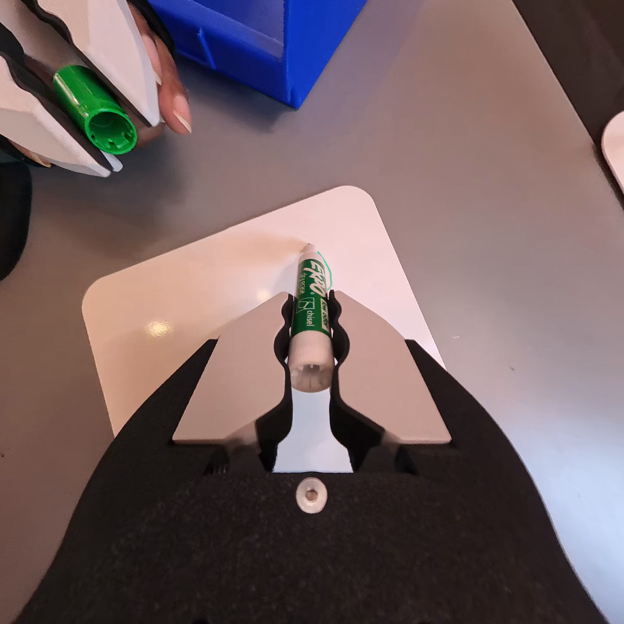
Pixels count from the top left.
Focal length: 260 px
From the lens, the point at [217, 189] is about 0.20 m away.
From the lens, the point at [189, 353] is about 0.19 m away.
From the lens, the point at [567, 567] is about 0.04 m away.
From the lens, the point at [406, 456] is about 0.06 m away.
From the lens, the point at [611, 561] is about 0.16 m away.
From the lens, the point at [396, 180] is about 0.20 m away.
